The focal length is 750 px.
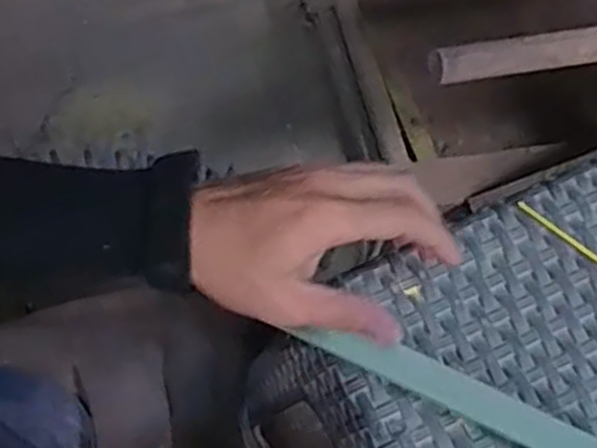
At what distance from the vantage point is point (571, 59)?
692 mm

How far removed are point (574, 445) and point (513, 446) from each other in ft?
0.103

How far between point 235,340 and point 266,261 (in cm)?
31.3

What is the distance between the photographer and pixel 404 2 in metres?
1.094

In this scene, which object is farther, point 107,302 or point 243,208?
point 107,302

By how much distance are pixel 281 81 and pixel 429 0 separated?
237mm

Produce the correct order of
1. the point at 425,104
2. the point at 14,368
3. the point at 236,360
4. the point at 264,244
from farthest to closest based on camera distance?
the point at 425,104, the point at 236,360, the point at 14,368, the point at 264,244

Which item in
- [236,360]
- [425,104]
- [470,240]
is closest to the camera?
[470,240]

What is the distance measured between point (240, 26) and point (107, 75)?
209 millimetres

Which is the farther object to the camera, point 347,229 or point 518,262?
point 518,262

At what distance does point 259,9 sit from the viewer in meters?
1.106

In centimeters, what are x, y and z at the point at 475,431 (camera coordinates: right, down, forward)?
(9.8, 11.5, 42.6)

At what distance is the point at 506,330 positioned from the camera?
451 millimetres

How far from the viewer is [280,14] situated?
3.620 ft

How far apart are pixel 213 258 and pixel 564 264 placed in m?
0.229

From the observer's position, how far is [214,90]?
3.605 ft

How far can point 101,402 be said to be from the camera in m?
0.549

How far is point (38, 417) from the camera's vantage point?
21.05 inches

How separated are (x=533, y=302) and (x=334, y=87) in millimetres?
674

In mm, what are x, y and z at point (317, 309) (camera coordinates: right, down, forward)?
(9, 42, 373)

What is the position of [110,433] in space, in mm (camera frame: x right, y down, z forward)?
(-139, 154, 543)

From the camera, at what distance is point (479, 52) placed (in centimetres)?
66.3

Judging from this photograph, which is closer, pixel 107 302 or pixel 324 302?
pixel 324 302
